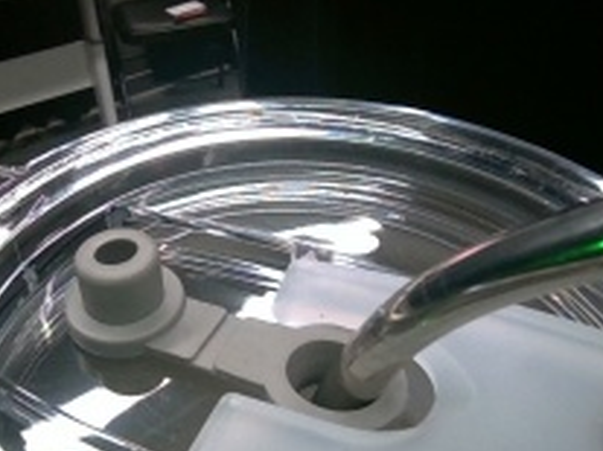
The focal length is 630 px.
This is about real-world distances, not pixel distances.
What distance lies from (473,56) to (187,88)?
5.205 ft

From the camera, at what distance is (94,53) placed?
1.953 meters

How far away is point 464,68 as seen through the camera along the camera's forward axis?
3.903 ft

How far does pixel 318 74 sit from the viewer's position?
1.591 m

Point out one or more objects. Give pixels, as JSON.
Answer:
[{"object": "grey rubber plug", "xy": [120, 286]}]

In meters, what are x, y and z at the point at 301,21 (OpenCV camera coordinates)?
(-0.004, -0.495, 1.567)

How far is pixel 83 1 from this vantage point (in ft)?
5.994

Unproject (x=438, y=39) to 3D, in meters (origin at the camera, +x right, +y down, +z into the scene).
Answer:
(0.252, -0.347, 1.230)

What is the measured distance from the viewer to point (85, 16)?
187.5cm

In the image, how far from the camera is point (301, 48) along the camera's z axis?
160.3 cm

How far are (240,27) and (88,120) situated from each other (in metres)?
0.764

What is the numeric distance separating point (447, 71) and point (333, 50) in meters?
0.366

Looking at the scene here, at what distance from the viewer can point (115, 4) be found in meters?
2.255

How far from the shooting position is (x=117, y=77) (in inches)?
82.42

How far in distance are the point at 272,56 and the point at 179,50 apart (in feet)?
2.970
